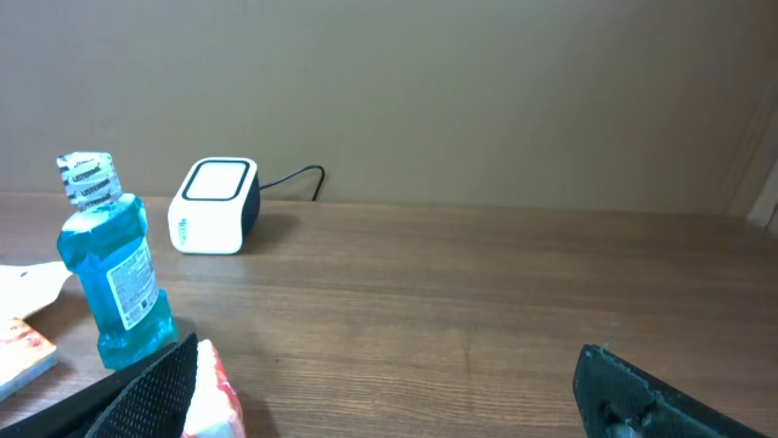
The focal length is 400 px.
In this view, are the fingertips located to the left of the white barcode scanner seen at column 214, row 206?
nope
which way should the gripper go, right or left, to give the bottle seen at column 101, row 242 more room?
right
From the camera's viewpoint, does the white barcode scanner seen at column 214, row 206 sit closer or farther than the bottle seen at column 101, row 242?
farther
